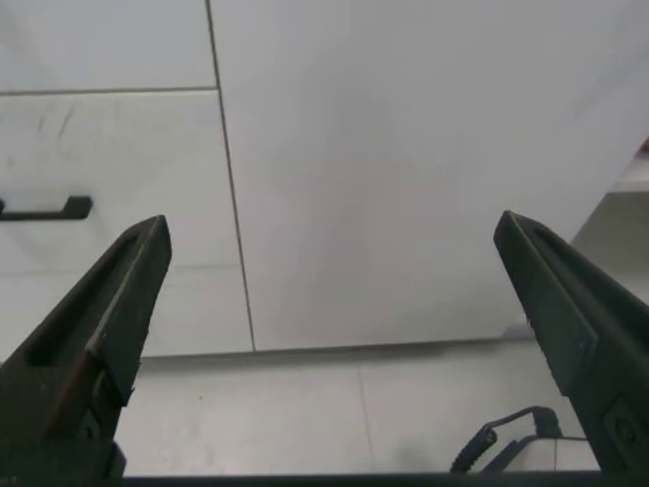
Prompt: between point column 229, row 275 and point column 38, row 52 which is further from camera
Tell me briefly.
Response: That would be point column 229, row 275.

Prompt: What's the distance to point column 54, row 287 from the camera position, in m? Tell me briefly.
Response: I'd estimate 0.497 m.

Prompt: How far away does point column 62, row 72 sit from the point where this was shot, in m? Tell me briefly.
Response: About 0.311 m.

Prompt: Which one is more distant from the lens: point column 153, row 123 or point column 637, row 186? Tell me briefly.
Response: It's point column 637, row 186.

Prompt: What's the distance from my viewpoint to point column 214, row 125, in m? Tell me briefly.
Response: That's 0.361 m.

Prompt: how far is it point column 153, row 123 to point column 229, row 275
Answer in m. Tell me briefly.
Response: I get 0.214 m.

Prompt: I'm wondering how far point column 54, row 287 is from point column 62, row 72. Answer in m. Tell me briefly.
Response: It's about 0.286 m.

